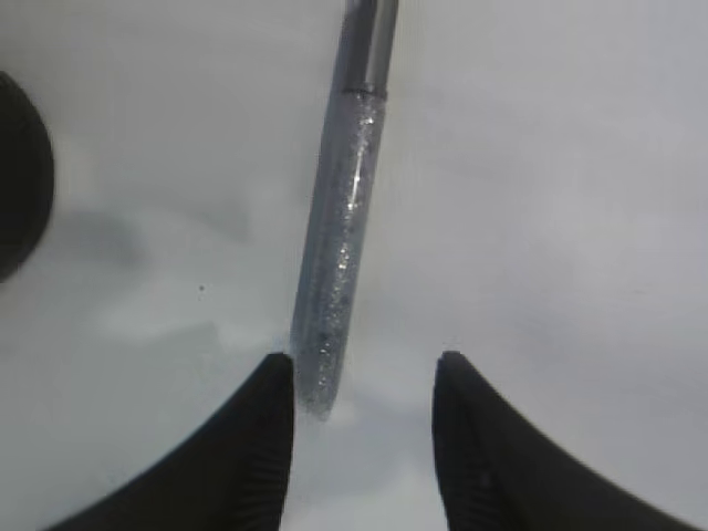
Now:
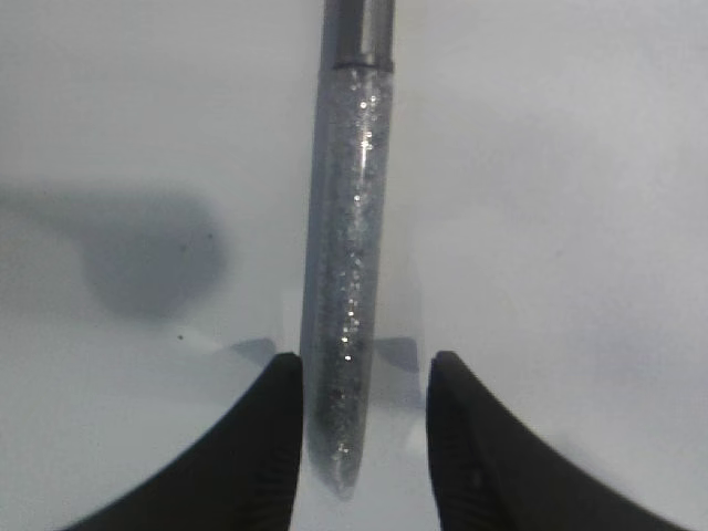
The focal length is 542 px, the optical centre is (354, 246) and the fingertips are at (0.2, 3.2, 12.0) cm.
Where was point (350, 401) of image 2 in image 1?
[333, 342]
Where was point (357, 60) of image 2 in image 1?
[362, 87]
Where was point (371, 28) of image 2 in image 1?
[373, 63]
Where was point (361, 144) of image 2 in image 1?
[358, 149]
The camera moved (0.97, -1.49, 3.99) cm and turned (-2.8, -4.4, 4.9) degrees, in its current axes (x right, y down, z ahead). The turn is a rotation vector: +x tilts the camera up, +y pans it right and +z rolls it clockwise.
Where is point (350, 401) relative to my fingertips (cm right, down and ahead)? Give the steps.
Same point in image 1: (333, 342)
Lens distortion: small
Without the rotation = (333, 342) rotated by (2.8, 4.4, -4.9) degrees = (382, 315)
Parallax in y = 315 - 401 = -86 px
Pixels from centre = 315 - 246 = 69 px
Depth = (focal length × move down - pixels from centre × move ahead) / parallax = (542 × (-1.49) - 69 × 3.99) / (-86) = (-807.58 - 275.31) / (-86) = -1082.89 / (-86) = 12.6 cm
Right of the camera = (x - centre x) × depth / focal length = (350 - 354) × 12.6 / 542 = -0.1 cm
Down from the camera = (y - centre y) × depth / focal length = (401 - 246) × 12.6 / 542 = 3.6 cm
Offset = (right, down, depth) - fingertips = (-0.1, 3.6, 12.6) - (0.2, 3.2, 12.0) = (-0.3, 0.4, 0.6) cm
Between the fingers? yes
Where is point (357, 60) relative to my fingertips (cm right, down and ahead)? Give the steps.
Same point in image 1: (362, 87)
Lens distortion: small
Without the rotation = (362, 87) rotated by (2.8, 4.4, -4.9) degrees = (389, 55)
Parallax in x = 389 - 357 = 32 px
Pixels from centre = 389 - 354 = 35 px
Depth = (focal length × move right - pixels from centre × move ahead) / parallax = (542 × 0.97 - 35 × 3.99) / 32 = (525.74 - 139.65) / 32 = 386.09 / 32 = 12.1 cm
Right of the camera = (x - centre x) × depth / focal length = (357 - 354) × 12.1 / 542 = 0.1 cm
Down from the camera = (y - centre y) × depth / focal length = (60 - 246) × 12.1 / 542 = -4.2 cm
Offset = (right, down, depth) - fingertips = (0.1, -4.2, 12.1) - (0.2, 3.2, 12.0) = (-0.1, -7.4, 0.1) cm
Between the fingers? no
